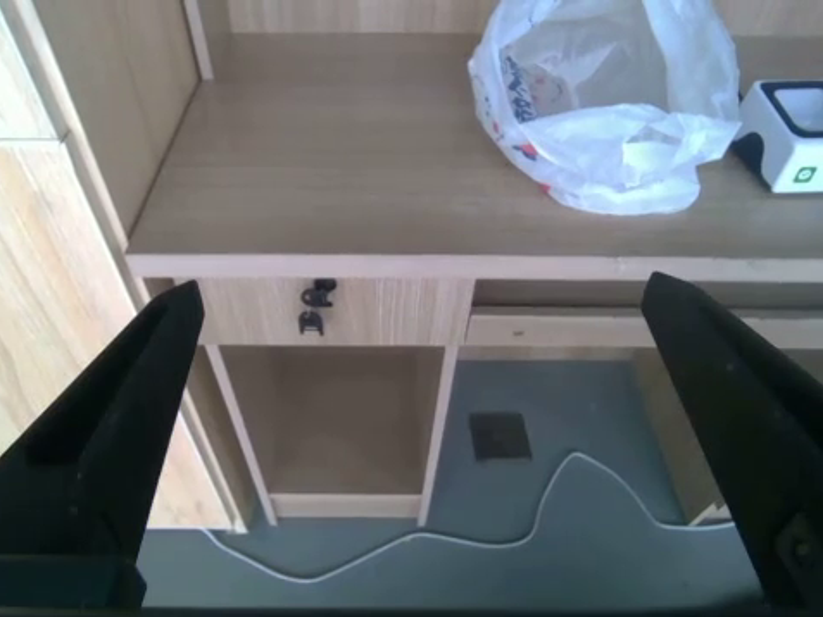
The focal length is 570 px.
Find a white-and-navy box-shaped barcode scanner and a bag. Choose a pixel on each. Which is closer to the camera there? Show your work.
White-and-navy box-shaped barcode scanner: at (810, 143), depth ≈ 53.1 cm
Bag: at (606, 74), depth ≈ 67.2 cm
Comparison: 53.1 < 67.2
Answer: white-and-navy box-shaped barcode scanner
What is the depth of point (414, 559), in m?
1.000
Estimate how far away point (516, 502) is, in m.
1.062
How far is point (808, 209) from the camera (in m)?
0.552
